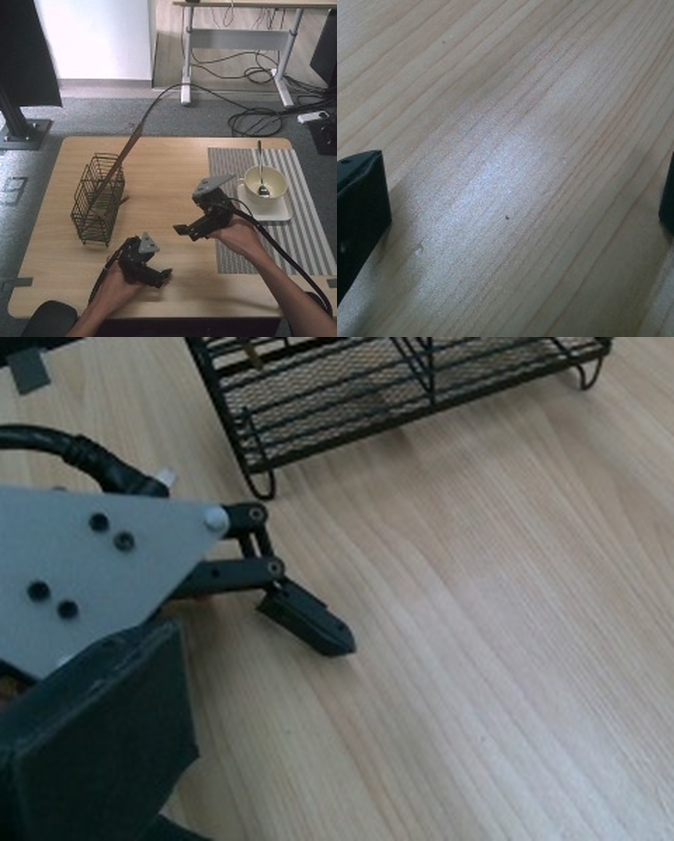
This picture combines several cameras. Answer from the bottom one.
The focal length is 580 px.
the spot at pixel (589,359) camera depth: 0.30 m
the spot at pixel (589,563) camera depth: 0.25 m
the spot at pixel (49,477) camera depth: 0.36 m
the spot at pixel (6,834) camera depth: 0.06 m
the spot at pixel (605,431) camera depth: 0.30 m
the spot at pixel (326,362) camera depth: 0.37 m
